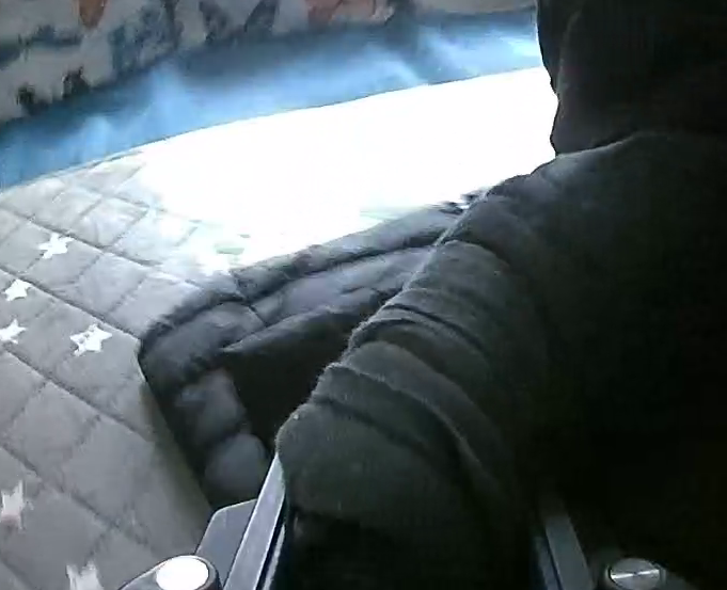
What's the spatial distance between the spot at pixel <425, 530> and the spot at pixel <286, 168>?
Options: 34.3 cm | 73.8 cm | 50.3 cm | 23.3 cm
50.3 cm
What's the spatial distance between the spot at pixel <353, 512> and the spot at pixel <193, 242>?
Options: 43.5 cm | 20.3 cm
43.5 cm
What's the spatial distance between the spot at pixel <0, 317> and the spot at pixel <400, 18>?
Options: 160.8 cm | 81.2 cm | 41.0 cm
160.8 cm
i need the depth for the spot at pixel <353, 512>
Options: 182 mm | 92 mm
92 mm
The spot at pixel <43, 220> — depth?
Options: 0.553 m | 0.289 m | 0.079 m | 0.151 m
0.553 m
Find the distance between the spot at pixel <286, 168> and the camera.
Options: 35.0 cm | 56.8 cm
56.8 cm
